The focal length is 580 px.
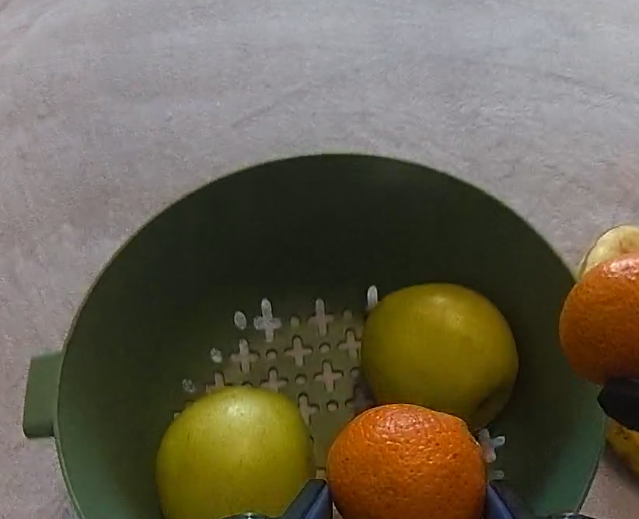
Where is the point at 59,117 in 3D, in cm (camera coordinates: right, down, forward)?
(-19.8, -11.2, 40.2)

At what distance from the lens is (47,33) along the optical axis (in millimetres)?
490

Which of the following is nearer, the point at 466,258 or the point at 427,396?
the point at 427,396

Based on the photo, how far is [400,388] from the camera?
0.737 feet

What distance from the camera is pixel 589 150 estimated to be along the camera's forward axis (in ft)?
1.174

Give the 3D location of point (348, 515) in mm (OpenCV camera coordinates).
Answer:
(6, 66, 140)

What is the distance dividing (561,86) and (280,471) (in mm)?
348

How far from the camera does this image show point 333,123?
376 millimetres

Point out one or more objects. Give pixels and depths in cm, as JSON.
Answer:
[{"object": "green perforated plastic colander", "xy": [285, 201], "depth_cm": 26.1}, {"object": "round orange tangerine", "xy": [406, 483], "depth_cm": 13.3}]

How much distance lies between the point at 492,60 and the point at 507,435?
30.3 centimetres

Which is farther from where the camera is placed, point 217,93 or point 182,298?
point 217,93

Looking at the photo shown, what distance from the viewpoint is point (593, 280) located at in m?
0.149

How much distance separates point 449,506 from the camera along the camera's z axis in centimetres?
13.1

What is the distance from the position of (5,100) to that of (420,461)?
1.491ft

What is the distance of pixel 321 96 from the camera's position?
39.4 cm

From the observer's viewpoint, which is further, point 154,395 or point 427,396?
point 154,395

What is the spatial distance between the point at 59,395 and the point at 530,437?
183 mm

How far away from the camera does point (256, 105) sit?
1.283 ft
